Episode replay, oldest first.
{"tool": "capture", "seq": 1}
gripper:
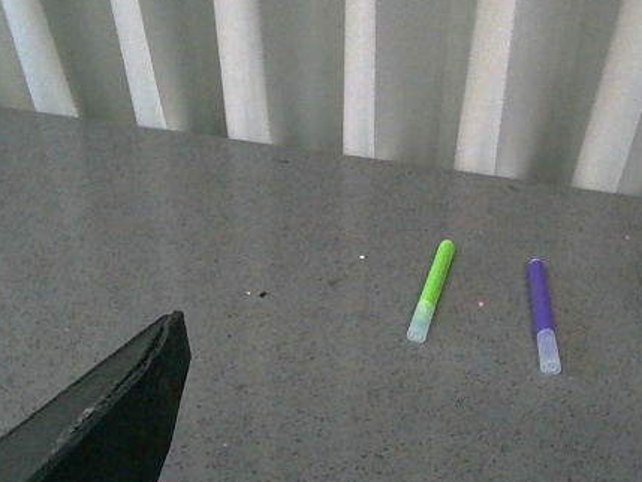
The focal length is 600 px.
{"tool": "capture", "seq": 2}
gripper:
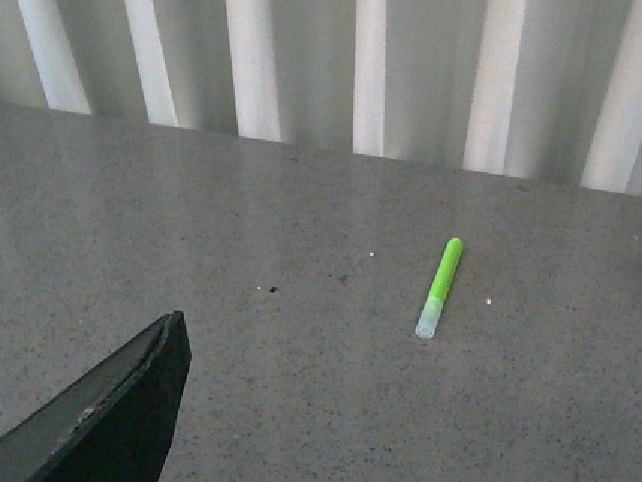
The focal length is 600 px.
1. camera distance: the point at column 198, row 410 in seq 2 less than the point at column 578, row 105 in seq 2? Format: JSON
{"estimate": true}
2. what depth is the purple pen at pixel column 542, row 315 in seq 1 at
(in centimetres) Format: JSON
{"estimate_cm": 49.0}
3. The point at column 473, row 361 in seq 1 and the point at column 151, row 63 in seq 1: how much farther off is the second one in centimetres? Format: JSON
{"estimate_cm": 27.5}
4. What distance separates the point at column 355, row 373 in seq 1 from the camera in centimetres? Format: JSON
{"estimate_cm": 45.2}
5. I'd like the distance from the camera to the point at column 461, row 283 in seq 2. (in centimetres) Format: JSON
{"estimate_cm": 53.8}
